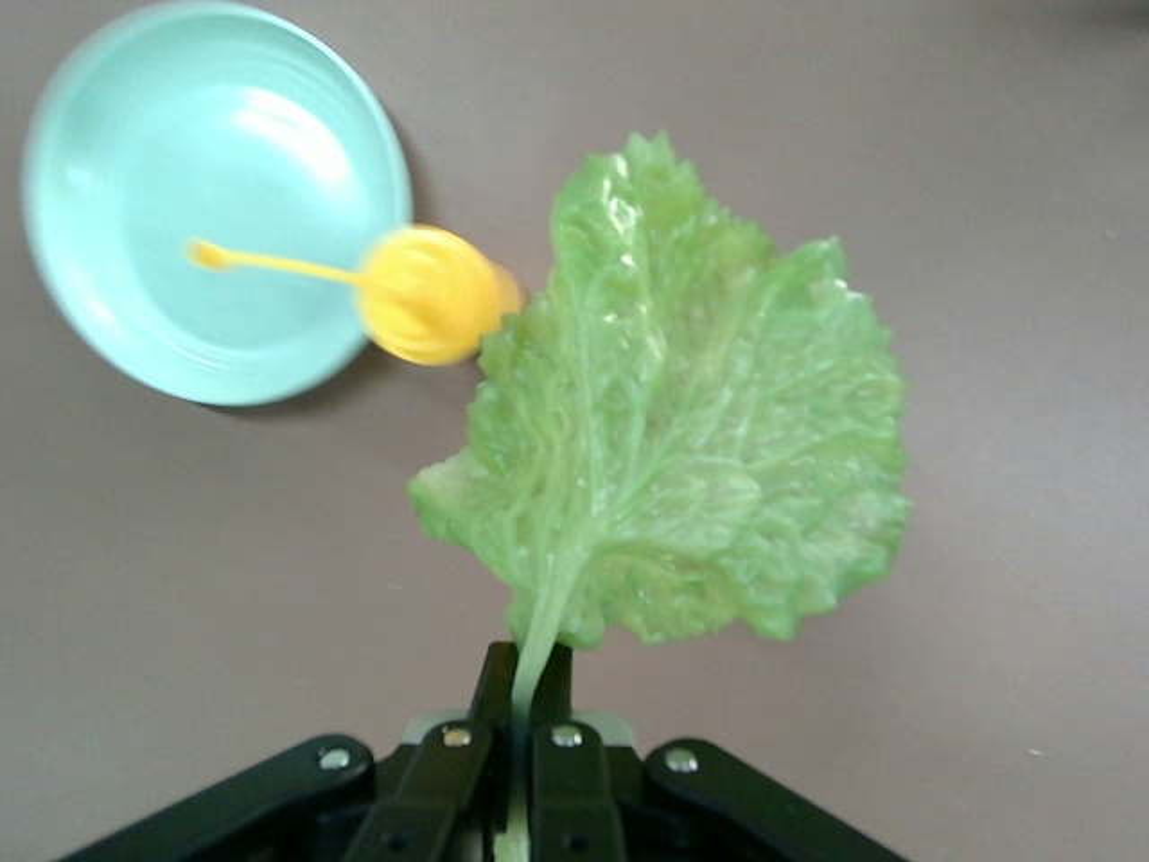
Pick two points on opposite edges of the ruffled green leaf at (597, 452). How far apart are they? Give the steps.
Actual span ≈ 10.2 cm
Edge pixels: (447, 542), (863, 294)
Apparent span = √((863 − 447)² + (542 − 294)²) = 484 px
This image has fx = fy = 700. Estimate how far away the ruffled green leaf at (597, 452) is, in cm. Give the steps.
Depth = focal length × actual span / apparent span = 700 × 10.2 / 484 = 14.8 cm
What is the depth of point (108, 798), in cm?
42.5
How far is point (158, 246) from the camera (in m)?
0.376
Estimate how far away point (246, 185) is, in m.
0.370
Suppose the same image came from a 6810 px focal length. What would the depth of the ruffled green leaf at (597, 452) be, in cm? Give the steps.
Depth = focal length × actual span / apparent span = 6810 × 10.2 / 484 = 143.5 cm
